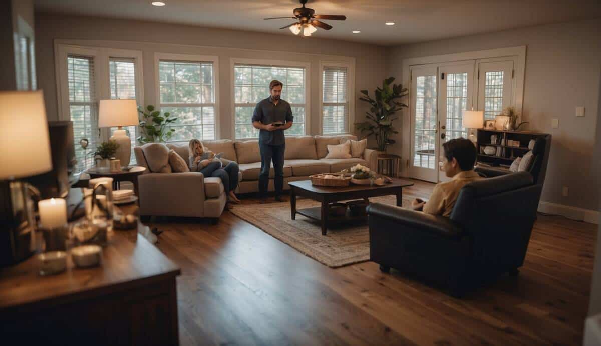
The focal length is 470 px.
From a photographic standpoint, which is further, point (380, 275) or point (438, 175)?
point (438, 175)

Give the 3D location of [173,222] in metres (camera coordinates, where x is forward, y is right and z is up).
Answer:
(5.29, -1.43, -0.56)

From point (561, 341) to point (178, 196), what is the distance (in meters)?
3.83

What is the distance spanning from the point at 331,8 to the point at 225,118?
2.52m

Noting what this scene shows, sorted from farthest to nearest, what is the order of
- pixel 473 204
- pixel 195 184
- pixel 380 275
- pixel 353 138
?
pixel 353 138
pixel 195 184
pixel 380 275
pixel 473 204

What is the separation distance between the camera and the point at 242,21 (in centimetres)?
624

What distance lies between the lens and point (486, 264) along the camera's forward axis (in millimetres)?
3238

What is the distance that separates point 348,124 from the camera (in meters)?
8.41

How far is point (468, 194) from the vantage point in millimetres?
2977

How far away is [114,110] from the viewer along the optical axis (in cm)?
466

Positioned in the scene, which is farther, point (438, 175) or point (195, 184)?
point (438, 175)

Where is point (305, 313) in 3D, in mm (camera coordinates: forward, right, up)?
(2977, 33, -892)

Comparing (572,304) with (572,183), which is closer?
(572,304)

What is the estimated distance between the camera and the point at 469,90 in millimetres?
7207

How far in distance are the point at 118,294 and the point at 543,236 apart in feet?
14.6

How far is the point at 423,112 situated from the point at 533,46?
2.21 metres

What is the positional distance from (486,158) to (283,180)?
9.19 feet

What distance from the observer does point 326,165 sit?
7.04 m

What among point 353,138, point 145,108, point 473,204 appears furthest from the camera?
point 353,138

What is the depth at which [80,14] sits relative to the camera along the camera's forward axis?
570 centimetres

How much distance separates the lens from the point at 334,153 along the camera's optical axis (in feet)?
24.4

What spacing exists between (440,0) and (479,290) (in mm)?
2971

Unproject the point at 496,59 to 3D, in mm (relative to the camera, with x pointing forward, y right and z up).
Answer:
(6758, 2831, 1642)
